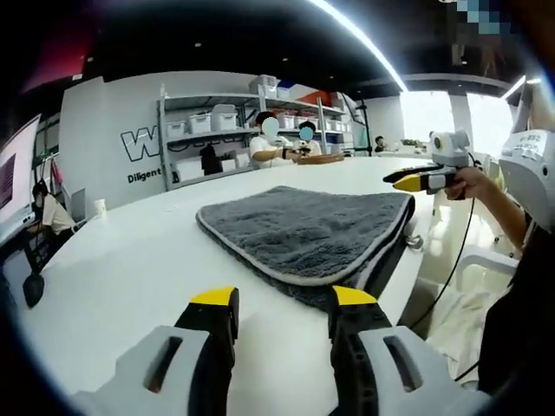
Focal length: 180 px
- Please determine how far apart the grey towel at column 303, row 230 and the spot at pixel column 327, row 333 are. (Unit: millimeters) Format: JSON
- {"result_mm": 116}
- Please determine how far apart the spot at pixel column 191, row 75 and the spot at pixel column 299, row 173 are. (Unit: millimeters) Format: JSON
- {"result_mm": 2876}
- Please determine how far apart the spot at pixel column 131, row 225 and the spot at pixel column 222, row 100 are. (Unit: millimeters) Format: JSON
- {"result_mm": 2539}
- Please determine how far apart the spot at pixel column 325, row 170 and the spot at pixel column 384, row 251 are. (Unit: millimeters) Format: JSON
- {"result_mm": 803}
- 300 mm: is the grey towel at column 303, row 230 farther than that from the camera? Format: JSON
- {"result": false}
